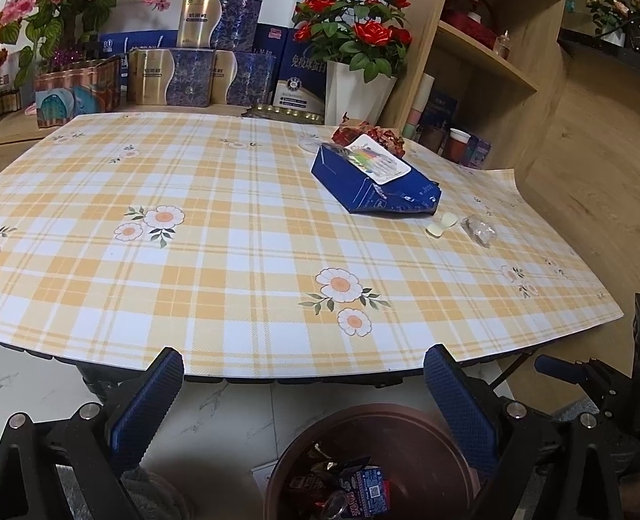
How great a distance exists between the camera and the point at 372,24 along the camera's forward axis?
477mm

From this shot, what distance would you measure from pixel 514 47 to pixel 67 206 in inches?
47.59

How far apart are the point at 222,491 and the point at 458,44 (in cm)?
120.4

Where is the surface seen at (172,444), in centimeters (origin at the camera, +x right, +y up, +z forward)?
(-29.9, -38.5, 48.0)

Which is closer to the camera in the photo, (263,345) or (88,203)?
(263,345)

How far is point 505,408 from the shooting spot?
6.7cm

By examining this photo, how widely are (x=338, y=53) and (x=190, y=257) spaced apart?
60.0 cm

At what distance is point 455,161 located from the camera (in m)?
0.81

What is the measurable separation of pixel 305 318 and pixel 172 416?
1.741ft

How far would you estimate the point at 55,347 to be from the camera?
12.7 centimetres

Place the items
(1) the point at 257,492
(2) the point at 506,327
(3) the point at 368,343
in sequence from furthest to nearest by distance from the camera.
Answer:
(1) the point at 257,492 → (2) the point at 506,327 → (3) the point at 368,343

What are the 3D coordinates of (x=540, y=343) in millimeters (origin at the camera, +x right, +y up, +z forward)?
(248, -91, 259)

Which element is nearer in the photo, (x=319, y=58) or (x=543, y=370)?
(x=543, y=370)

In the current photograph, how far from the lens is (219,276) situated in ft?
0.71

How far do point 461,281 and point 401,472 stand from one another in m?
0.32

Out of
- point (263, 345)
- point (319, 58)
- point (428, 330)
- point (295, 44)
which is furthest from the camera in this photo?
point (295, 44)

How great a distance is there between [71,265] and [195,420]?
0.50 meters

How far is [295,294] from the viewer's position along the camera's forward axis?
226mm

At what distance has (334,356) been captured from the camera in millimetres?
192

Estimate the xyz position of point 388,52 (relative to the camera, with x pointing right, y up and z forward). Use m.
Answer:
(0.162, 0.463, 0.542)

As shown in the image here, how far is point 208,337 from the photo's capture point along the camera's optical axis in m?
0.17

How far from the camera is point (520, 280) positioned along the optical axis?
1.150 ft

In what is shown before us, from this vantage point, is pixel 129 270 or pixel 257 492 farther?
pixel 257 492
